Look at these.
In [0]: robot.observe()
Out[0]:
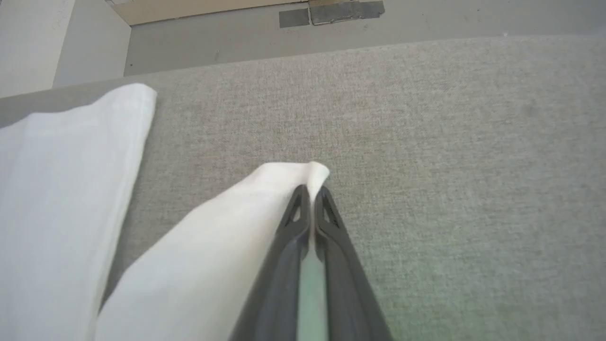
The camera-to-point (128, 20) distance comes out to 577 millimeters.
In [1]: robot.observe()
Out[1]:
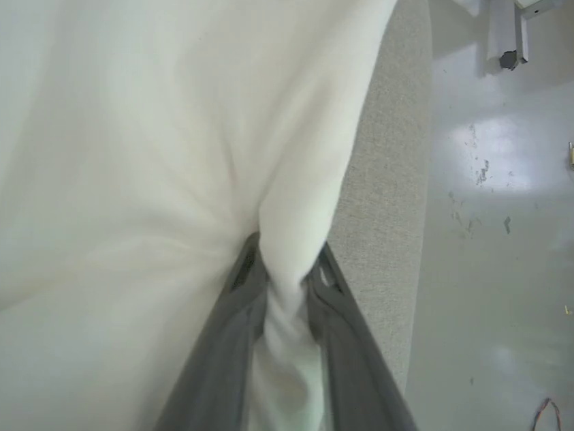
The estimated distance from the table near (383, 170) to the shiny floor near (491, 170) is 1019 millimeters.
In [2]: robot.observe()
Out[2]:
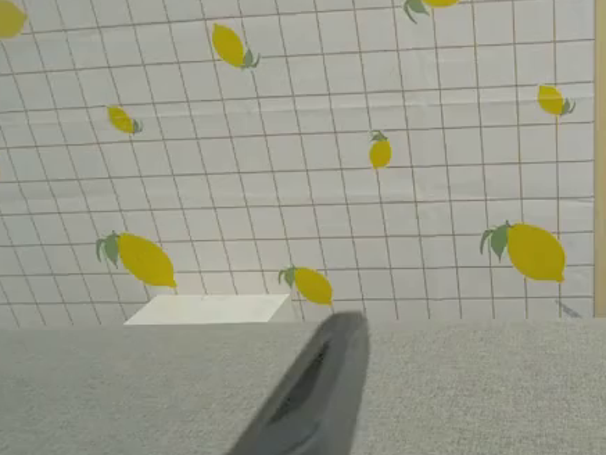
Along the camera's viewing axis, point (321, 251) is 1021 millimeters out.
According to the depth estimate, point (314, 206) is 999 millimeters from the camera.
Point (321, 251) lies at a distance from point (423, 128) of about 244 millimeters.
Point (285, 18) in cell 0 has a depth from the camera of 561 millimeters.
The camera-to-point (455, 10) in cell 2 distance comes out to 834 millimeters.
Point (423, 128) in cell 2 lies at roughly 900 millimeters from the camera.
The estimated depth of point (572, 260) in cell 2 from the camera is 888 millimeters.
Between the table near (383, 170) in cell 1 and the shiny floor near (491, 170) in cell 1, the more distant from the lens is the shiny floor.
